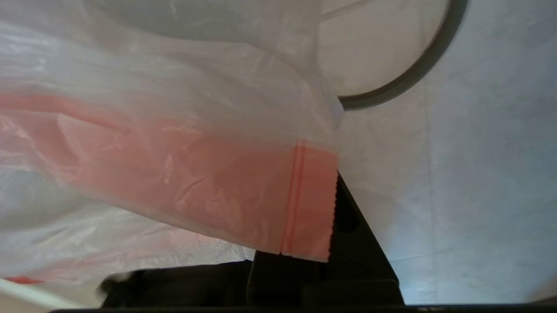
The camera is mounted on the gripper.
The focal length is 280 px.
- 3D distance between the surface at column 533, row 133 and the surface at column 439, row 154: 5 in
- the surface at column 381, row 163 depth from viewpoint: 19 in
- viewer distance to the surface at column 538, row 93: 16 in
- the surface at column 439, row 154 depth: 18 in
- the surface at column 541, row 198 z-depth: 20 in
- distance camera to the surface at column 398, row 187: 20 in
